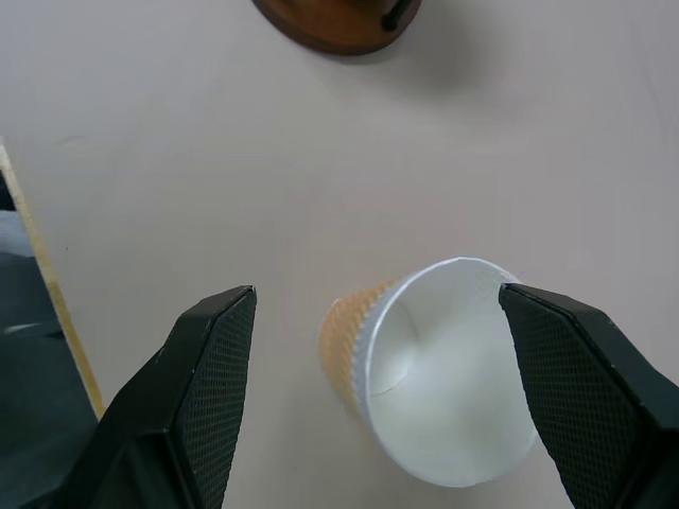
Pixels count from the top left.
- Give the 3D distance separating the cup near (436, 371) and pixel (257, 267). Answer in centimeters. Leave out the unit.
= 10.1
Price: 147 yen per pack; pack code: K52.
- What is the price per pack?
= The price is 147 yen per pack.
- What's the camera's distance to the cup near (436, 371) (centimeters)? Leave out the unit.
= 20.3
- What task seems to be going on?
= Picking up a cup
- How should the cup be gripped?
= Gently, so it isn't crushed
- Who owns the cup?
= I can't tell who owns the cup from the photo.
